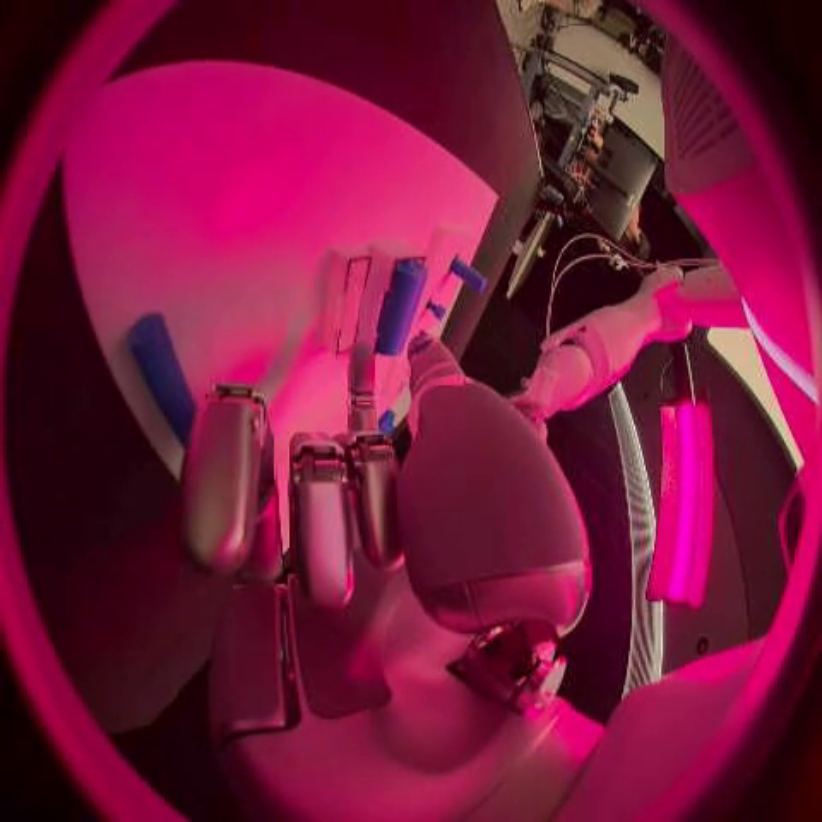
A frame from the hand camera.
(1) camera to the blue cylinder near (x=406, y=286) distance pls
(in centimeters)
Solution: 13.8
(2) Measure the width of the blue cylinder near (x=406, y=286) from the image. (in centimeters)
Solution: 2.3
